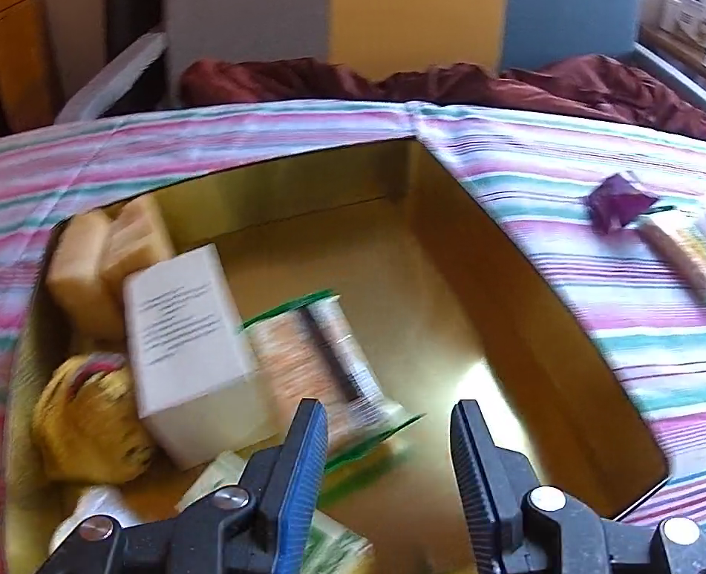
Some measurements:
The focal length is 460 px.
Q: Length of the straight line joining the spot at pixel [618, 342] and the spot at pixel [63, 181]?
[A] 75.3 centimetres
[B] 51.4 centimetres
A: B
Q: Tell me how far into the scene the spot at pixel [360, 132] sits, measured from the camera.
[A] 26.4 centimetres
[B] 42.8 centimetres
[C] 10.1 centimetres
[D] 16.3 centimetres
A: B
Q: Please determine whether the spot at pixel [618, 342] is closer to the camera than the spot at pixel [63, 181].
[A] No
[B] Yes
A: B
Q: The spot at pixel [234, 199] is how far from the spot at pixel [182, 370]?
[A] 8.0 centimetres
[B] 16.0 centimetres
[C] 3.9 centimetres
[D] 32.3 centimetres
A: B
